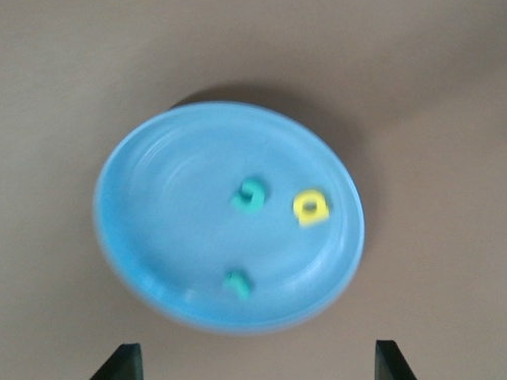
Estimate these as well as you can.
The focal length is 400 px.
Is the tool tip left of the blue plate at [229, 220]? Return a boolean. False
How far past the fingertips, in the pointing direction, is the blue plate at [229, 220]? Roughly 5.9in.
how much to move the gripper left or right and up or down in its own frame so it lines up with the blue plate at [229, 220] Left by 1.4in and up by 1.4in.
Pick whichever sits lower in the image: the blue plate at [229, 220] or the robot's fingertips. The robot's fingertips.
